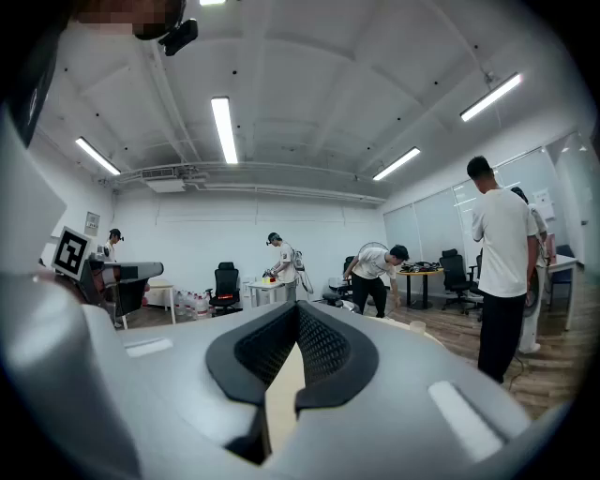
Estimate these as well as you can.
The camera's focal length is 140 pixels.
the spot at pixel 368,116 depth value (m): 2.24
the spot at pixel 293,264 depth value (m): 2.47
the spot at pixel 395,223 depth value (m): 3.80
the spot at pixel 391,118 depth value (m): 2.18
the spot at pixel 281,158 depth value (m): 3.56
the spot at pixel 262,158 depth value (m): 3.48
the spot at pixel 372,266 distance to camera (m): 1.85
